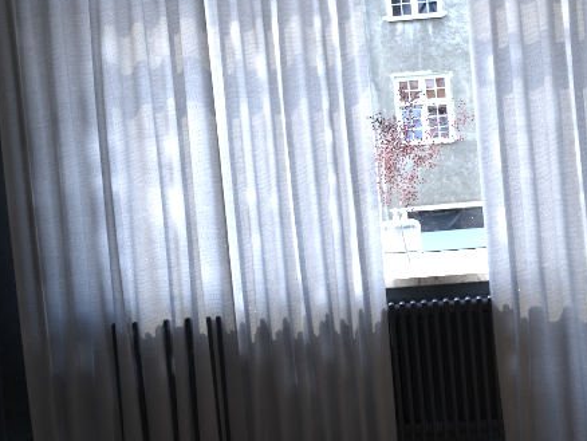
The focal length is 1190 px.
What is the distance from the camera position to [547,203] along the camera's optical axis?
15.8 feet

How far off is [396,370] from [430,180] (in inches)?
34.7

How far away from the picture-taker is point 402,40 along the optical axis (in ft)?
17.3

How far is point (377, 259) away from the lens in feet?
16.4

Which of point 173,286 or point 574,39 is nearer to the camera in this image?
point 574,39

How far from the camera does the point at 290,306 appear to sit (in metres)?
5.01

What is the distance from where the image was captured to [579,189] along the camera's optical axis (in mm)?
4805

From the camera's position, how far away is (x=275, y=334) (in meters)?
5.02

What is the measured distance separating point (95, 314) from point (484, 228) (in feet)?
5.74

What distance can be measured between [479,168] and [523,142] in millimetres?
440

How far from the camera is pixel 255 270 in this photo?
16.6 ft

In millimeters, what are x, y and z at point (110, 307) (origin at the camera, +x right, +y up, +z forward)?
(-794, -377, 5192)

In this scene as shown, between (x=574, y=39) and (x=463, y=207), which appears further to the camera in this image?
(x=463, y=207)

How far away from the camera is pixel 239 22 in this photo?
4949 mm

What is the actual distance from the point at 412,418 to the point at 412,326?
0.39m

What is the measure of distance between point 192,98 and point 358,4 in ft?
2.66

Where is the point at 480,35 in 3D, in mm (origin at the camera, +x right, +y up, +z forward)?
(767, 759, 4838)

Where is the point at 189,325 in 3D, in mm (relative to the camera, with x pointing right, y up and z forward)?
(-446, -448, 5137)

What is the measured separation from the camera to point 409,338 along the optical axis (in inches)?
202

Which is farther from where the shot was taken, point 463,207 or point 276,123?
point 463,207

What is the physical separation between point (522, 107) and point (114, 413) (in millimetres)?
2183
